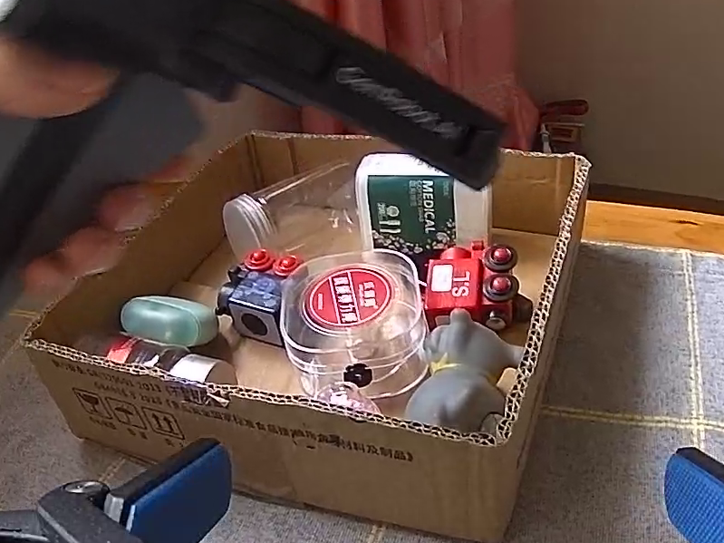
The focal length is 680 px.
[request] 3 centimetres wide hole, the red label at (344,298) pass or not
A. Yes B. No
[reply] B.
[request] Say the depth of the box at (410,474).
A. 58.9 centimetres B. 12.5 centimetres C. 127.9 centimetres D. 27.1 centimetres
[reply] D.
